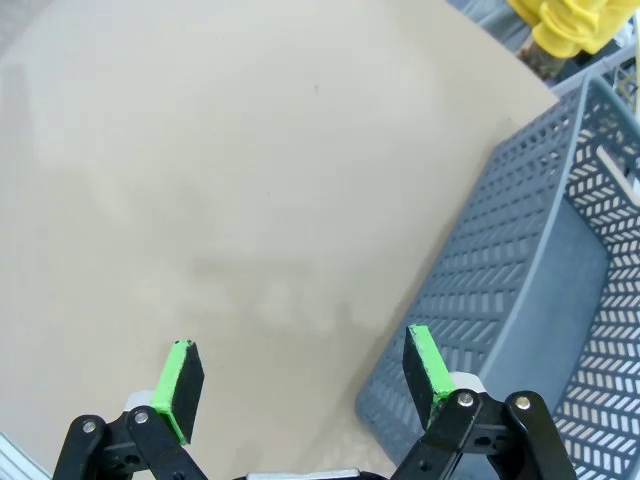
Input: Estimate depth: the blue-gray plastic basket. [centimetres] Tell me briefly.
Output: From the lens, the blue-gray plastic basket is about 29.5 centimeters away.
